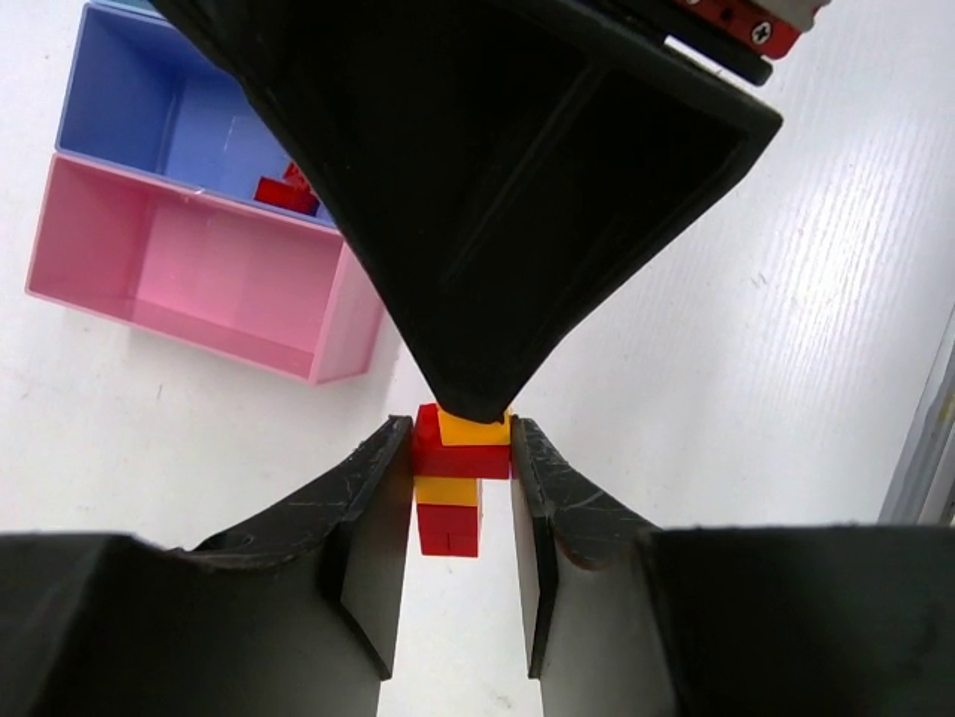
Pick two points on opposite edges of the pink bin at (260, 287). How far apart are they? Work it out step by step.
Actual size ≈ 17.8 cm
Opposite edges: (39, 224), (379, 322)
Size in the image = sqrt((379 - 39)^2 + (322 - 224)^2) = 354 px
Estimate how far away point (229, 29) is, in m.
0.065
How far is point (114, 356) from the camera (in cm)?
37.1
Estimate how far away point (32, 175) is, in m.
0.373
